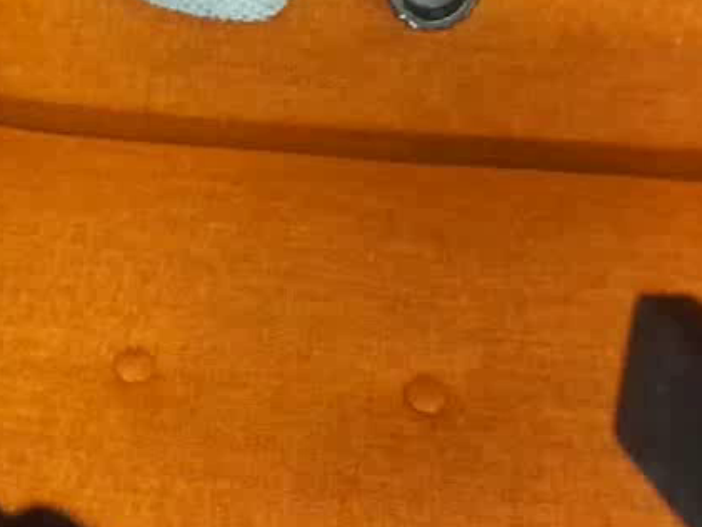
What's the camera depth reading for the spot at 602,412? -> 74.9 cm
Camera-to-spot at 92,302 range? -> 77.4 cm
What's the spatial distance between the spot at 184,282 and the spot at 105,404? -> 10.7 cm
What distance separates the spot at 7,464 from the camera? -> 68.7 cm
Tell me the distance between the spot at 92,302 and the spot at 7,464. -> 12.9 cm
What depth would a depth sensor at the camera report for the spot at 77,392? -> 72.5 cm
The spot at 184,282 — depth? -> 79.2 cm
